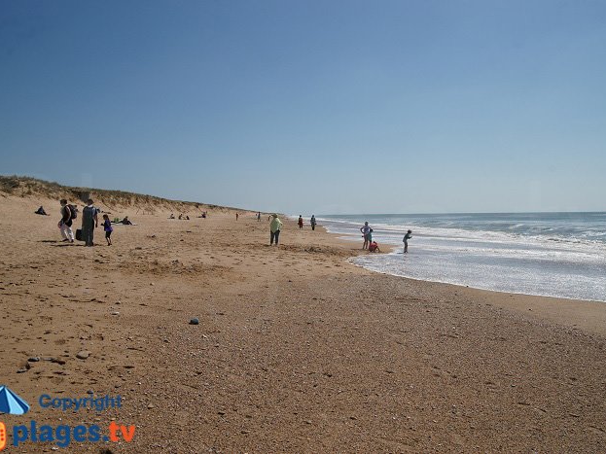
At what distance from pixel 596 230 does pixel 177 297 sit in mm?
47758

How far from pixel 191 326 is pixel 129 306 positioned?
1.56 meters

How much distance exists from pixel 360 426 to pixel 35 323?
16.0 ft

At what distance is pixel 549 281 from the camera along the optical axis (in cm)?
1208

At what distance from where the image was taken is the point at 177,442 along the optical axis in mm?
3164

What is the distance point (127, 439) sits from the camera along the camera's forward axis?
10.5 ft

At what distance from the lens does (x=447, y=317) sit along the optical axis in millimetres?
7352

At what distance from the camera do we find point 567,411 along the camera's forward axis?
398 cm

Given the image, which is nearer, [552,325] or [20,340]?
[20,340]

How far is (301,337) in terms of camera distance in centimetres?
589

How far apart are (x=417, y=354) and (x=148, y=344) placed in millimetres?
3755

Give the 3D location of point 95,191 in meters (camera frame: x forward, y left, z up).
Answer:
(46.01, 24.91, 4.30)

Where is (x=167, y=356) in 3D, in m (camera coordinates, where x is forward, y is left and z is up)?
(4.90, 1.74, -1.66)

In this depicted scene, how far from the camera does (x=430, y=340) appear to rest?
5967 millimetres

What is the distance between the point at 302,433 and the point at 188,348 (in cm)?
237

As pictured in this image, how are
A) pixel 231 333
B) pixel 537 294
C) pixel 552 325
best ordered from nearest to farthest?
pixel 231 333 → pixel 552 325 → pixel 537 294

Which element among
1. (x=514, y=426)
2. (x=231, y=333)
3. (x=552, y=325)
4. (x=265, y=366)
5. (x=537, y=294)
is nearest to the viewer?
(x=514, y=426)

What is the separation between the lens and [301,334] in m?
6.03

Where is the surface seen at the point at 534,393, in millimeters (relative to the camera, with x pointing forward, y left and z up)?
(4353, -2653, -1909)

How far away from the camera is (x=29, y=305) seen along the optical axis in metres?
6.35

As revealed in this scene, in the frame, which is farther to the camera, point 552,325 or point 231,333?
point 552,325

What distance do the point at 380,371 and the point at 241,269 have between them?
25.1 feet

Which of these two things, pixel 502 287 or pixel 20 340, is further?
pixel 502 287
